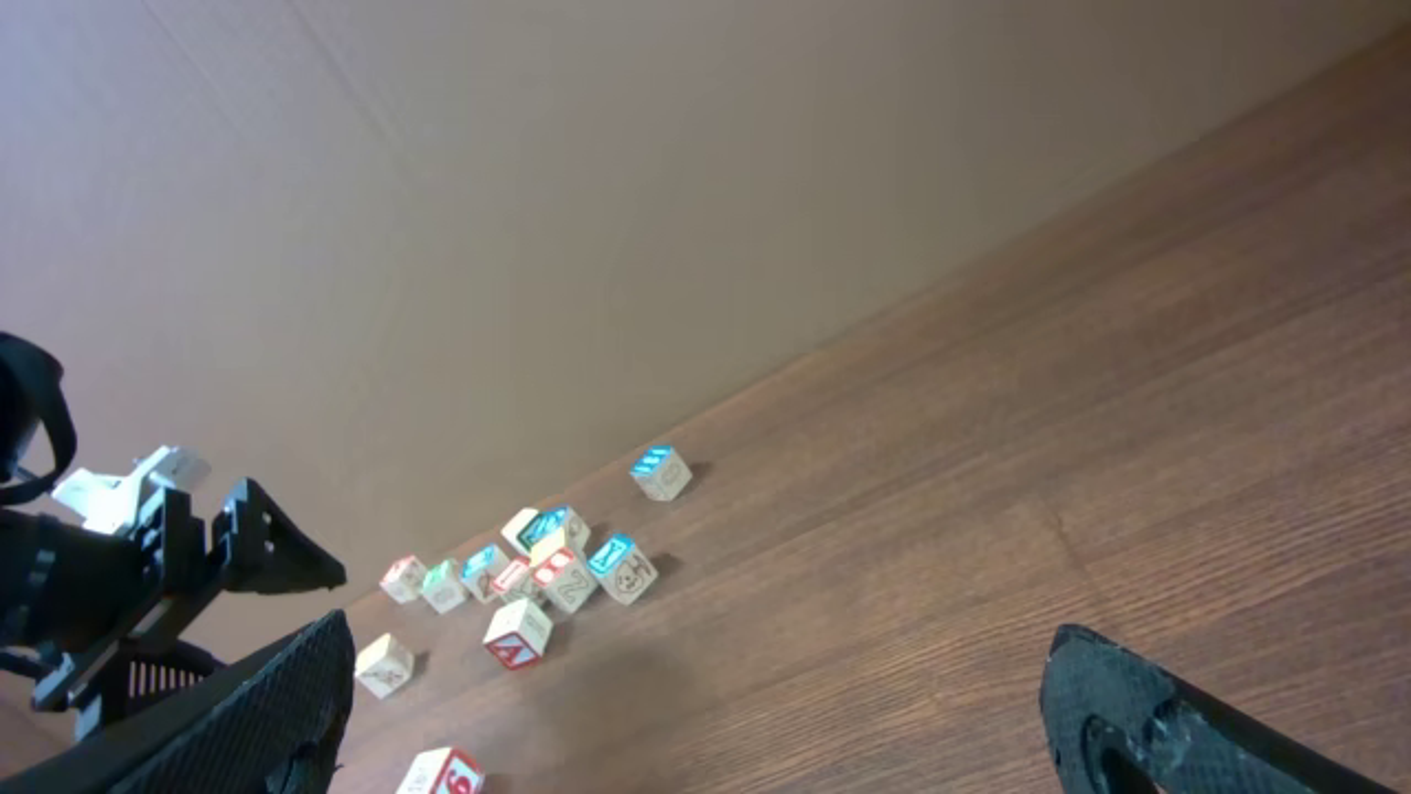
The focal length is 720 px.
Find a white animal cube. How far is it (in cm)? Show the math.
Pixel: (620, 563)
Endpoints: (602, 549), (642, 590)
Span in pixels = sqrt((642 - 602)^2 + (590 - 549)^2) = 57 px
Physical span: about 3.7 cm
Distance from the camera = focal length * physical span / span in pixels = 720 * 3.7 / 57 = 46.7 cm
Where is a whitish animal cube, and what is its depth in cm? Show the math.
Pixel: (516, 636)
Endpoints: (496, 657), (541, 612)
Span in pixels = sqrt((541 - 496)^2 + (657 - 612)^2) = 64 px
Physical span: about 4.0 cm
Distance from the camera = focal length * physical span / span in pixels = 720 * 4.0 / 64 = 45.0 cm
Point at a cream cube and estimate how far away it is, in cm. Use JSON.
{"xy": [404, 576], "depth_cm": 66.6}
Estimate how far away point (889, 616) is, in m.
0.335
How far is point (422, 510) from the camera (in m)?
0.714
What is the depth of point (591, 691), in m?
0.415
